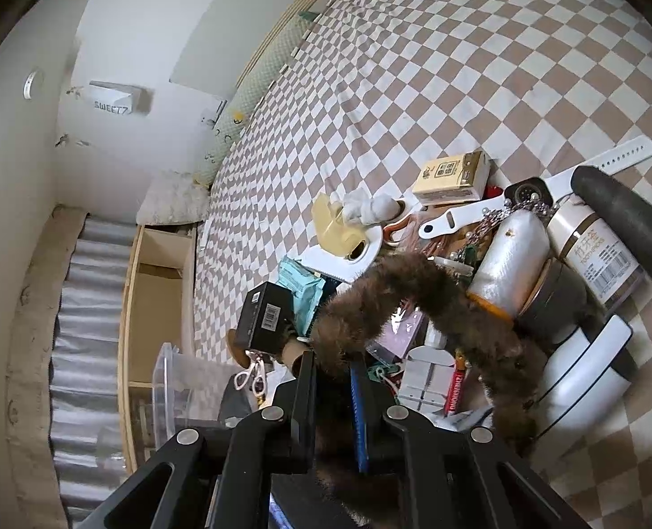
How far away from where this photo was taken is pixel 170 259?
121.5cm

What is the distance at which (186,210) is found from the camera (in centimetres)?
107.6

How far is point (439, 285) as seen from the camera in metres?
0.152

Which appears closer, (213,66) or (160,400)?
(160,400)

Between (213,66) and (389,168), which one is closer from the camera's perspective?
(389,168)

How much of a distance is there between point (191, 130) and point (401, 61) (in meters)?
1.062

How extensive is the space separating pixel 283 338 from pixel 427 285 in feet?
0.884

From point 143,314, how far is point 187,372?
850 millimetres

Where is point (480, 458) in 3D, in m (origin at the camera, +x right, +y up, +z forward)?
(0.040, -0.049, 0.050)

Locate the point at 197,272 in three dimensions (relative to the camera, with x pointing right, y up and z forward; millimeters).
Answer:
(-512, -24, 1015)

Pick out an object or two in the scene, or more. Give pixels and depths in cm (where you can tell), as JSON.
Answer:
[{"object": "fur band", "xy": [422, 291]}, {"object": "bed", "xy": [373, 95], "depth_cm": 39.6}]

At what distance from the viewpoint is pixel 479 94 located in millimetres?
239

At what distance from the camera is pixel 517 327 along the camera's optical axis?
14.5cm

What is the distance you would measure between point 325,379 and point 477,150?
0.879ft

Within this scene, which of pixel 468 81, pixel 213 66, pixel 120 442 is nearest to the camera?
pixel 468 81

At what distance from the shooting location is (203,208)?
1.115 meters

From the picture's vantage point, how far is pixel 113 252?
113.6cm

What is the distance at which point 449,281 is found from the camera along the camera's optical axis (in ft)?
0.509
